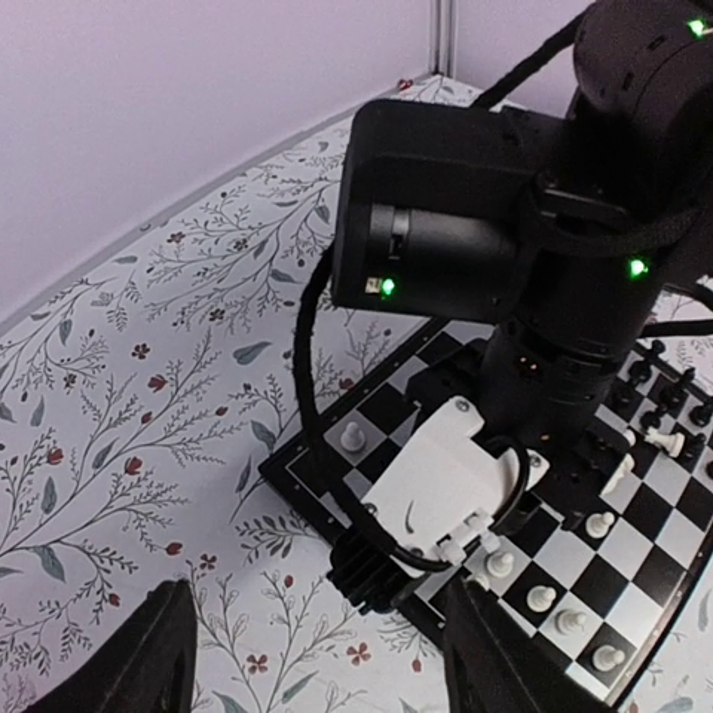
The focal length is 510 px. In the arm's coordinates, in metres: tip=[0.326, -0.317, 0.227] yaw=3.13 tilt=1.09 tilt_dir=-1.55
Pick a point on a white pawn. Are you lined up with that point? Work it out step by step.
White pawn: at (354, 437)
Spot straight below the gripper: (347, 654)
Error right in the image ≈ 0.008 m
Error up in the image ≈ 0.139 m
Image right, in the arm's axes = (cos(yaw), sin(yaw)) = (cos(3.13), sin(3.13)) = (-1.000, 0.012)
Image up, in the arm's axes = (-sin(yaw), cos(yaw)) = (-0.012, -1.000)
Move = error right × image right + error up × image up = 0.008 × (-1.000, 0.012) + 0.139 × (-0.012, -1.000) = (-0.010, -0.139) m
New position = tip + move = (0.326, -0.317) + (-0.010, -0.139) = (0.316, -0.456) m
Length of the move = √((-0.010)² + (-0.139)²) = 0.139 m
Lined up (within 0.02 m)? 0.139 ≥ 0.02, so no
